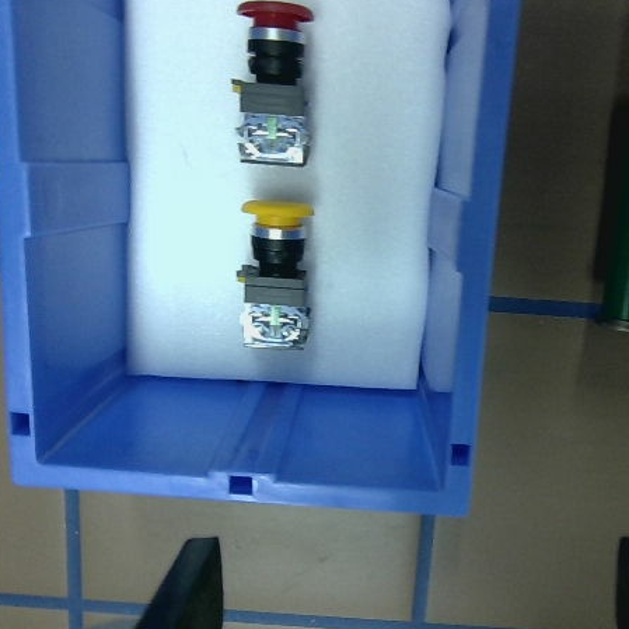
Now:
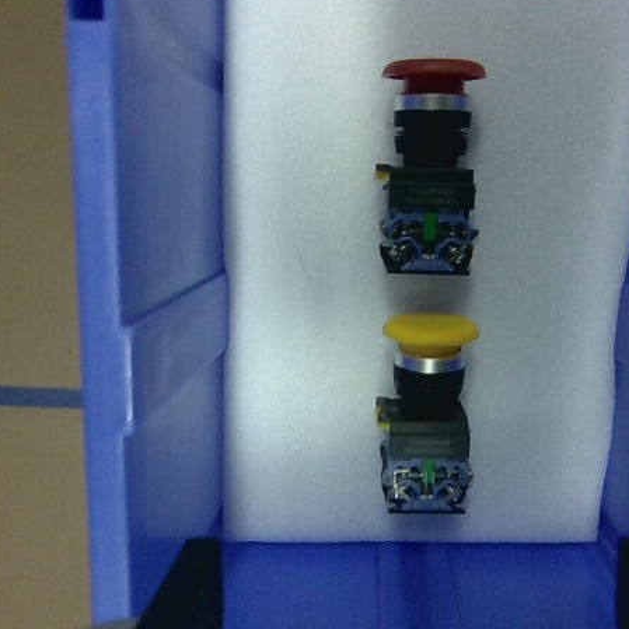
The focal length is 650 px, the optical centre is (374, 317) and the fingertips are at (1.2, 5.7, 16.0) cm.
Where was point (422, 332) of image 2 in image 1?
[270, 208]
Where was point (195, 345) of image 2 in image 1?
[93, 201]
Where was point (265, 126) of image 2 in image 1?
[155, 49]
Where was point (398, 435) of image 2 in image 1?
[251, 286]
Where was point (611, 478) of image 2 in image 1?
[427, 342]
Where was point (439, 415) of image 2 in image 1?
[284, 274]
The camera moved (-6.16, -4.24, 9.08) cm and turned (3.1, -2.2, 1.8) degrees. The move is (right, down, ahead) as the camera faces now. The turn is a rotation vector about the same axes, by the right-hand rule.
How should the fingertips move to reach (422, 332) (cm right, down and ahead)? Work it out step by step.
Match in image 1: (270, 208)
Lens distortion: small
With the camera's turn undone = (270, 208) rotated by (-3.1, 2.2, -1.8) degrees = (293, 247)
Disparity in x = 293 − 422 = -129 px
Pixels from centre = 293 − 374 = -81 px
Depth = (focal length × move right − pixels from centre × move ahead) / disparity = (650 × (-6.16) − (-81) × 9.08) / (-129) = (-4004 − (-735.48)) / (-129) = -3268.52 / (-129) = 25.3 cm
Right of the camera = (x − centre x) × depth / focal length = (422 − 374) × 25.3 / 650 = 1.9 cm
Down from the camera = (y − centre y) × depth / focal length = (332 − 317) × 25.3 / 650 = 0.6 cm
Offset = (right, down, depth) − fingertips = (1.9, 0.6, 25.3) − (1.2, 5.7, 16.0) = (0.7, -5.1, 9.3) cm
Is that point where the fingertips would close? no
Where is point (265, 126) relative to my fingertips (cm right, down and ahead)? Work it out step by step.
Match in image 1: (155, 49)
Lens distortion: small
With the camera's turn undone = (155, 49) rotated by (-3.1, 2.2, -1.8) degrees = (179, 99)
Disparity in x = 179 − 265 = -86 px
Pixels from centre = 179 − 374 = -195 px
Depth = (focal length × move right − pixels from centre × move ahead) / disparity = (650 × (-6.16) − (-195) × 9.08) / (-86) = (-4004 − (-1770.6)) / (-86) = -2233.4 / (-86) = 26.0 cm
Right of the camera = (x − centre x) × depth / focal length = (265 − 374) × 26.0 / 650 = -4.4 cm
Down from the camera = (y − centre y) × depth / focal length = (126 − 317) × 26.0 / 650 = -7.6 cm
Offset = (right, down, depth) − fingertips = (-4.4, -7.6, 26.0) − (1.2, 5.7, 16.0) = (-5.6, -13.3, 10.0) cm
Is that point where the fingertips would close? no
